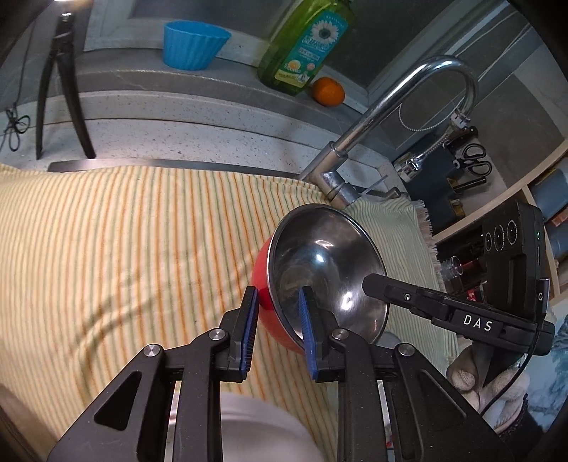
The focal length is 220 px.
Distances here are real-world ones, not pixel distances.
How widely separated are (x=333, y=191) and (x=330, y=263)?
0.15 meters

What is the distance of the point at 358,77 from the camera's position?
46.2 centimetres

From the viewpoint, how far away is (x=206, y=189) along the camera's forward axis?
232 mm

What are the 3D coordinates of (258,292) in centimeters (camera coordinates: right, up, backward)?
(-1.2, -3.2, -12.1)

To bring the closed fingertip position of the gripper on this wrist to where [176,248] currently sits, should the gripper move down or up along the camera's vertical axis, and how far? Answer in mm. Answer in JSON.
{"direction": "up", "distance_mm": 23}

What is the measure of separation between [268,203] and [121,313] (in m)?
0.20

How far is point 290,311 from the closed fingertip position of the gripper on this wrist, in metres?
0.03

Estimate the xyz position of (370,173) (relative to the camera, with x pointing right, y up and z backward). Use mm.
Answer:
(242, 167, -533)

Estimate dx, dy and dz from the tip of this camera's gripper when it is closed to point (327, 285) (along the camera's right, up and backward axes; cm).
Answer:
(4.0, -0.7, -4.9)

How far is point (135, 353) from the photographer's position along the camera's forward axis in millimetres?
127

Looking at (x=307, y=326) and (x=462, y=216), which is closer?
(x=307, y=326)

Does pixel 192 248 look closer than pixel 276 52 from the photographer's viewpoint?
Yes

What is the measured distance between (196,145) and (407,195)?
0.50m

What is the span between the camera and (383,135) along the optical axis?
0.53 metres

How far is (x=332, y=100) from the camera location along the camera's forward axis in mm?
369

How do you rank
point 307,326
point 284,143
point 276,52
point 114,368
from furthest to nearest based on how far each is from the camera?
point 284,143
point 276,52
point 114,368
point 307,326

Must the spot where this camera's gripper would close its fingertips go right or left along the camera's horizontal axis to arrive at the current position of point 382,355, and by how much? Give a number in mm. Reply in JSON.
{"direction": "right", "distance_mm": 39}

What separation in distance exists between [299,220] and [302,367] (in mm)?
151

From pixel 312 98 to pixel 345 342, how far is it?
446mm

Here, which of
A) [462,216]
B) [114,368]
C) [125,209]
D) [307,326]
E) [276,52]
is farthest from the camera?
[462,216]

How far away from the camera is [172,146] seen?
0.27m

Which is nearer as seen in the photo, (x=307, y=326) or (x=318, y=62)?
(x=307, y=326)

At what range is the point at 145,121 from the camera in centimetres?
26.4

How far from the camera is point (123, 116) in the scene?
0.24 metres

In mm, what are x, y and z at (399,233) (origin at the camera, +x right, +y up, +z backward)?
(241, 5, -394)

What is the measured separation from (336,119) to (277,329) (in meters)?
0.43

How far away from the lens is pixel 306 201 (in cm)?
29.9
